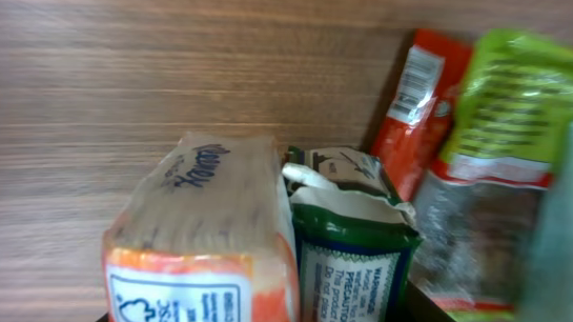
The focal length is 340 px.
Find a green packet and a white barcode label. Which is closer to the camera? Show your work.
Green packet: pixel (356, 235), depth ~ 6.0 cm
White barcode label: pixel (422, 71), depth ~ 15.1 cm
Compare the depths: 6.0 < 15.1
Answer: green packet
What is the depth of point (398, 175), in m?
0.163
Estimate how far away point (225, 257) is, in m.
0.052
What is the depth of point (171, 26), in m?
0.141
